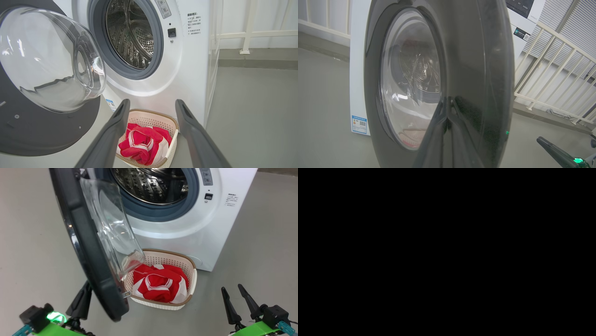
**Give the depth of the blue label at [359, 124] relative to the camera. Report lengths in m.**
0.492 meters

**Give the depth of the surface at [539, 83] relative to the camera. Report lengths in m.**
1.308 meters

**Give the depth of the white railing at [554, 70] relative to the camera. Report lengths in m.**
1.211 meters

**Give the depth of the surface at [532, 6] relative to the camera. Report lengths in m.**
0.356 meters

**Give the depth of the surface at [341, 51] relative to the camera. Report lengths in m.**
0.913 meters

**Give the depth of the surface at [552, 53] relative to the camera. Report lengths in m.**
1.105 meters

